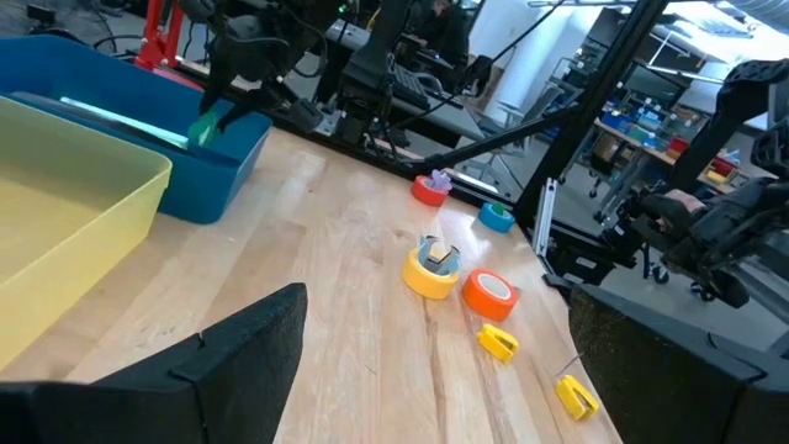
[INFO] the orange roll @ [488, 291] span across: 5.7 cm
[INFO] range the orange roll @ [488, 291] to the yellow tape roll @ [434, 285]: 6.6 cm
